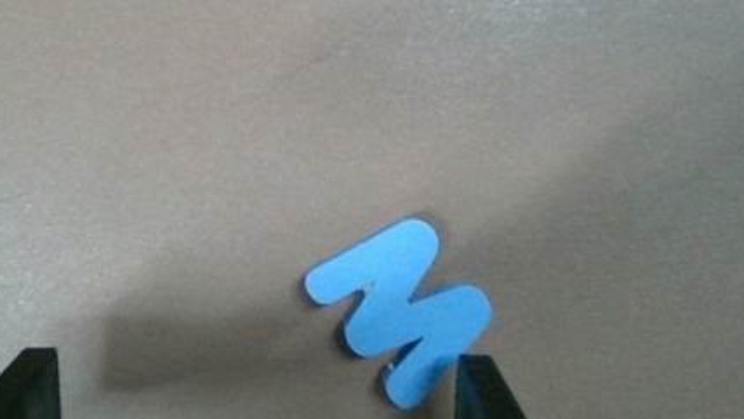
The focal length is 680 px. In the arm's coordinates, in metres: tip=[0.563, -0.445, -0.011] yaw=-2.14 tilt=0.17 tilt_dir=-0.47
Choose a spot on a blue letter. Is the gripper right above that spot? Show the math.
Blue letter: pixel (431, 329)
Spot straight below the gripper: (258, 387)
Gap right in the picture ≈ 0.041 m
Gap up in the picture ≈ 0.016 m
Picture right, in the arm's axes = (cos(yaw), sin(yaw)) = (cos(-2.14), sin(-2.14)) = (-0.539, -0.842)
Picture up, in the arm's axes = (-sin(yaw), cos(yaw)) = (0.842, -0.539)
Move = gap right × picture right + gap up × picture up = 0.041 × (-0.539, -0.842) + 0.016 × (0.842, -0.539) = (-0.009, -0.043) m
Target = tip + move = (0.563, -0.445) + (-0.009, -0.043) = (0.554, -0.488) m
Distance to move = √((-0.009)² + (-0.043)²) = 0.044 m
Lined up (within 0.02 m)? 0.044 ≥ 0.02, so no
